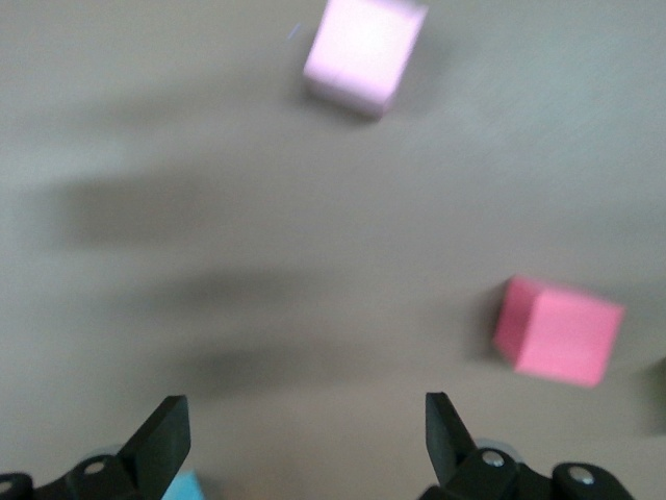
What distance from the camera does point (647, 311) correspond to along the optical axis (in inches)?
13.32

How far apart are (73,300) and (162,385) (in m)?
0.120

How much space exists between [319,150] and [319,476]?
0.306 meters

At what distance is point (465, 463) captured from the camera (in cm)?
10.5

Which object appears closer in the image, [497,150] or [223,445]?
[497,150]

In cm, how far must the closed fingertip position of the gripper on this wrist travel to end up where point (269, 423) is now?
24.9

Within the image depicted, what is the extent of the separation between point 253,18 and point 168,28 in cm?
7.6

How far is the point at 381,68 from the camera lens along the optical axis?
0.911 ft

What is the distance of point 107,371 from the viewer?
394 mm

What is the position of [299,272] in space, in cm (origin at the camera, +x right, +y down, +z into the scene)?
(-3.2, 1.8, 36.1)

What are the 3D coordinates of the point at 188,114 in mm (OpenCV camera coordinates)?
(-129, -121, 352)

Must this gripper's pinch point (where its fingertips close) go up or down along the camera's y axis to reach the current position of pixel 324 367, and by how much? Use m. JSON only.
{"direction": "down", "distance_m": 0.046}

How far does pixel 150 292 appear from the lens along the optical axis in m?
0.377

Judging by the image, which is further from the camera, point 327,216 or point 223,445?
point 223,445

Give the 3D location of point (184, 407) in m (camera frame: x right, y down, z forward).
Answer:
(-0.055, 0.057, 0.145)

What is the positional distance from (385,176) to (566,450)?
0.970ft

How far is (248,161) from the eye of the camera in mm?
353

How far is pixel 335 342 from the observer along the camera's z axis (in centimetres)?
36.6

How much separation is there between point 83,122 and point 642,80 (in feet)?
1.554

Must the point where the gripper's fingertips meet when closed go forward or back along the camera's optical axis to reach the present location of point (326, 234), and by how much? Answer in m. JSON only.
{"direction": "forward", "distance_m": 0.191}

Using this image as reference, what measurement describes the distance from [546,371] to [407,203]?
0.168 m

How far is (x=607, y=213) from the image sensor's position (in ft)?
1.086

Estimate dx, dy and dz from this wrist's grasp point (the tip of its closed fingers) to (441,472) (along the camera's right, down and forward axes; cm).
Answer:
(4.5, 1.1, -3.6)

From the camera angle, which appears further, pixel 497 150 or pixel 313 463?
pixel 313 463

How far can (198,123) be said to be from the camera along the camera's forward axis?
0.353 metres
